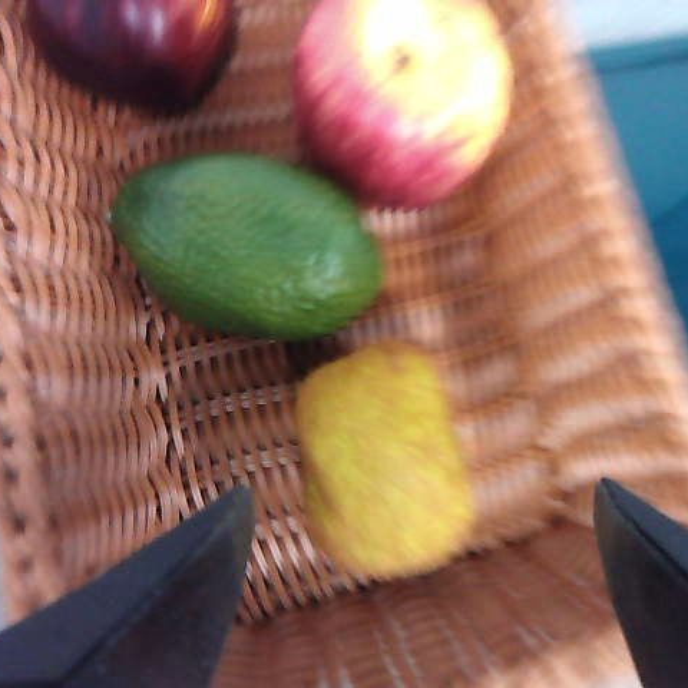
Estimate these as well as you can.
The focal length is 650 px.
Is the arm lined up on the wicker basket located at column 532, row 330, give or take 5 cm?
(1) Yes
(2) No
1
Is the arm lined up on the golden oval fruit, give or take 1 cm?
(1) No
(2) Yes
1
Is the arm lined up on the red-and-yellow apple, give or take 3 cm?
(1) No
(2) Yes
1
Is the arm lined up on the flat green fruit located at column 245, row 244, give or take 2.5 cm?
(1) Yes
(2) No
2
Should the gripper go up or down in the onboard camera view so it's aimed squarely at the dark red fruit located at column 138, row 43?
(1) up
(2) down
1
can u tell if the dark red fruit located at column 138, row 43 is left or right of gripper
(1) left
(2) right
1
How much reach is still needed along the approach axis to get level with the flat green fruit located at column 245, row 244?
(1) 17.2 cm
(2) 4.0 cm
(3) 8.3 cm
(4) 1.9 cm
3
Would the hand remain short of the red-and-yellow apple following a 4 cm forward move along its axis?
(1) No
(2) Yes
2
